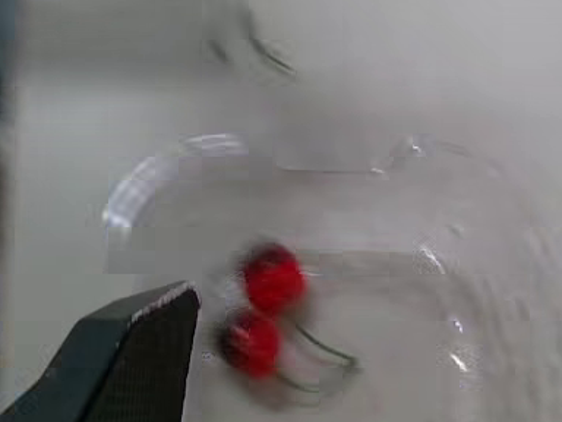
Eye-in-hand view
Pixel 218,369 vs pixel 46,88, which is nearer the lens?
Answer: Pixel 218,369.
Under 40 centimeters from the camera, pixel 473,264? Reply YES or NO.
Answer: YES.
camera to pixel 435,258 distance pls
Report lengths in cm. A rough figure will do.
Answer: 26 centimeters.
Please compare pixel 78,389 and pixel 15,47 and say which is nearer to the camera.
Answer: Pixel 78,389.
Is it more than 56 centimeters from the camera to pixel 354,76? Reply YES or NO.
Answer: NO.
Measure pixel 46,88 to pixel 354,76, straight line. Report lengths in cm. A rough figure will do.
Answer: 17 centimeters.
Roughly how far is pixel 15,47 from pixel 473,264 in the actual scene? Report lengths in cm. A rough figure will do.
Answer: 28 centimeters.
